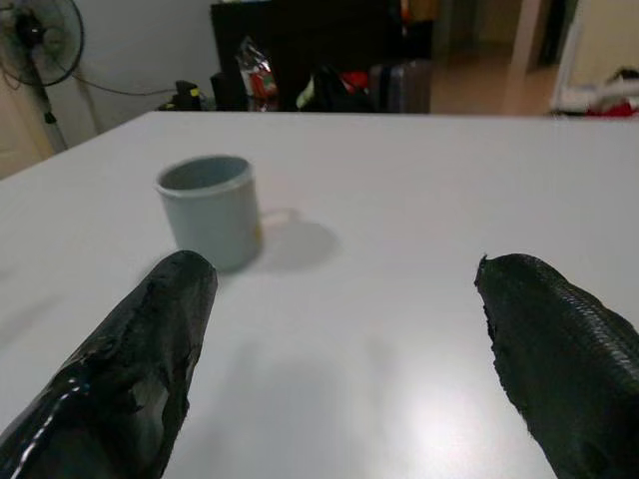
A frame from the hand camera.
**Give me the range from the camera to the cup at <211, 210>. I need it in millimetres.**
Somewhere near 319 mm.

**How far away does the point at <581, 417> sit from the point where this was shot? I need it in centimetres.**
Somewhere near 6.6 cm.

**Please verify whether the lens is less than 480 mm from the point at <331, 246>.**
yep

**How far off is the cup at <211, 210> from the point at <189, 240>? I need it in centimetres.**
About 4.0 cm apart.

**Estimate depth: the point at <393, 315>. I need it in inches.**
The depth is 11.5 in.

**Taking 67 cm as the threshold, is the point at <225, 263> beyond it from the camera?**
nope

